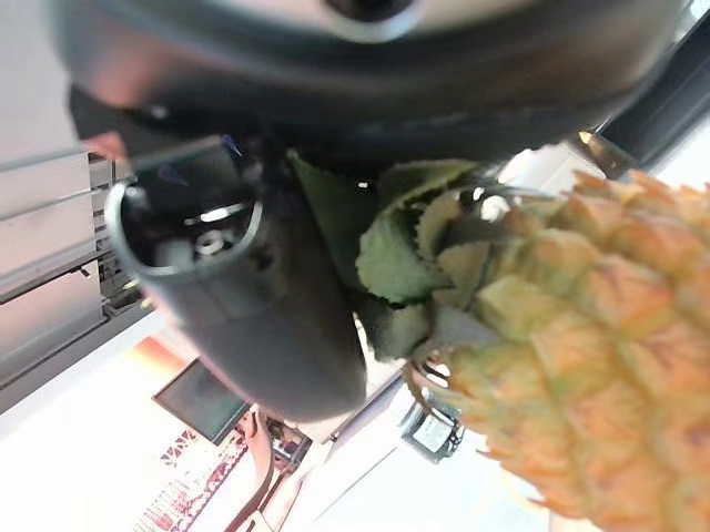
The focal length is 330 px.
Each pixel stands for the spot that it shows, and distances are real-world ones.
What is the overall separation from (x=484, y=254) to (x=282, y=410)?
0.060 m

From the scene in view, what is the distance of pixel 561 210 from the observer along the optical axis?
7.3 cm

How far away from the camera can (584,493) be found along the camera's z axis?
0.211 ft

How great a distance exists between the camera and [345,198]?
7.5 centimetres

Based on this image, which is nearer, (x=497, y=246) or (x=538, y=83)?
(x=538, y=83)

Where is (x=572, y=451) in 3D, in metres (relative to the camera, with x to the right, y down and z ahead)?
(0.042, 0.034, 0.063)

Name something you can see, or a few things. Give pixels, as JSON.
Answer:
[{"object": "scaly pineapple", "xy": [577, 334]}]

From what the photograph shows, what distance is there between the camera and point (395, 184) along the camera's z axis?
0.224ft

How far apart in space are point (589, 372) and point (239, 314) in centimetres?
6.4

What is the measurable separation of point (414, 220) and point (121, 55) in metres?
0.055

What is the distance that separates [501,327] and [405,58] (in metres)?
0.052

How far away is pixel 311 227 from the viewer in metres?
0.063

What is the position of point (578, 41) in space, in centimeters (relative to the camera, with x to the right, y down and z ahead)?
(3.1, -3.1, 4.5)

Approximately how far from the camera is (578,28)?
0.143ft

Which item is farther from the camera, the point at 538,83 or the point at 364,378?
the point at 364,378

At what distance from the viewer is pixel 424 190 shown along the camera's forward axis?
0.069 m

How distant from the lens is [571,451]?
0.206ft
